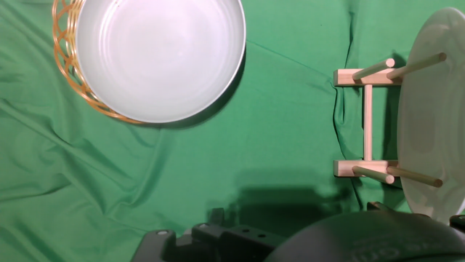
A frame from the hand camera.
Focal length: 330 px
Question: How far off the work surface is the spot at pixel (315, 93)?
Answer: Its height is 0.0 cm.

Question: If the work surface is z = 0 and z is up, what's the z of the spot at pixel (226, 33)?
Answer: It's 2.5 cm up.

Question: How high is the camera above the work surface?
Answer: The camera is at 41.9 cm.

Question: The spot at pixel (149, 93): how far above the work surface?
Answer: Its height is 2.0 cm.

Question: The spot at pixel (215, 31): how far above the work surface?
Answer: It's 2.0 cm up.

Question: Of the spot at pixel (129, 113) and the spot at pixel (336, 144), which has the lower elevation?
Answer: It's the spot at pixel (336, 144).

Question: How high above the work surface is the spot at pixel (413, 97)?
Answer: Its height is 4.8 cm.

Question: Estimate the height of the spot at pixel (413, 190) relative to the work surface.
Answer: Its height is 6.9 cm.

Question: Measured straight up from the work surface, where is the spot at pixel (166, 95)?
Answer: Its height is 2.0 cm.

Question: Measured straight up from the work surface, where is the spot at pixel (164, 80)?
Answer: Its height is 1.7 cm.

